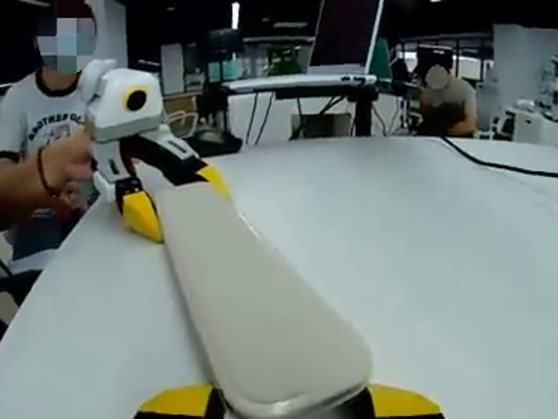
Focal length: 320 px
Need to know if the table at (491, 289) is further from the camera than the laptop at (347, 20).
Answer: no
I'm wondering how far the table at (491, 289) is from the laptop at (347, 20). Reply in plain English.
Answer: 25.4 inches or so.
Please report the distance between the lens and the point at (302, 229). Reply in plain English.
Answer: I'd estimate 10.0 inches.
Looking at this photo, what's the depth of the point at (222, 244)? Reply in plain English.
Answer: 7.2 inches.
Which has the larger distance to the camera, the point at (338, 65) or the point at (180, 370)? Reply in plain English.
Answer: That's the point at (338, 65).
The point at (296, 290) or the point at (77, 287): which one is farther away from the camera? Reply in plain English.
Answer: Looks like the point at (77, 287).
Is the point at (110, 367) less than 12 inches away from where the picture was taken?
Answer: yes
